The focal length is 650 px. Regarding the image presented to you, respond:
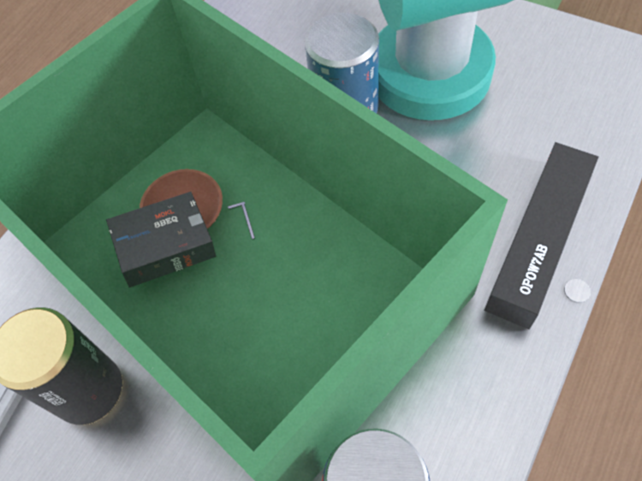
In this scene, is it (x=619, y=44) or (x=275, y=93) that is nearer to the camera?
(x=275, y=93)

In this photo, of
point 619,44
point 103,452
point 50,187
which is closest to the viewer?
point 103,452

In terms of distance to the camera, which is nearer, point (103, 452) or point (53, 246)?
point (103, 452)

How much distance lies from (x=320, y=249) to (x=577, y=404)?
3.200 ft

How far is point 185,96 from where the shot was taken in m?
0.71

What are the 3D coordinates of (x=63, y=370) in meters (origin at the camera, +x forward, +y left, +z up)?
(0.489, 0.194, -0.098)

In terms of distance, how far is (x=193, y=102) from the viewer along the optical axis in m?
0.72

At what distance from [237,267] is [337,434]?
20.9cm

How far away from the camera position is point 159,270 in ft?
1.98

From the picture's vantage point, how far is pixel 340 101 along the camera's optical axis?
0.53 meters

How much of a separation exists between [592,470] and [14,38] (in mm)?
2007

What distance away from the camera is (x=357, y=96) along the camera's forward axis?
2.194 ft

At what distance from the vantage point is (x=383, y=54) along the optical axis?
2.389ft

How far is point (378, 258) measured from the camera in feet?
2.10

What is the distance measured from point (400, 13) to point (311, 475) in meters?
0.41

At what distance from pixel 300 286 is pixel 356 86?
20.9cm

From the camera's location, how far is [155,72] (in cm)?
65.3

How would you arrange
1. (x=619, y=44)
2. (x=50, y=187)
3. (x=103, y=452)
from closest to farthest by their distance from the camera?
(x=103, y=452) → (x=50, y=187) → (x=619, y=44)

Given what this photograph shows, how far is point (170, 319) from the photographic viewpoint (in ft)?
2.05

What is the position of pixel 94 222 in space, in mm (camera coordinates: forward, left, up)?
(683, 239, 19)

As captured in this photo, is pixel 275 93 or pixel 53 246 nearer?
pixel 275 93

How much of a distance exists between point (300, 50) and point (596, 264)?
0.42m

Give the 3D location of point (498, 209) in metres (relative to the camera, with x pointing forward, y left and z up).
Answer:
(0.467, -0.128, 0.022)
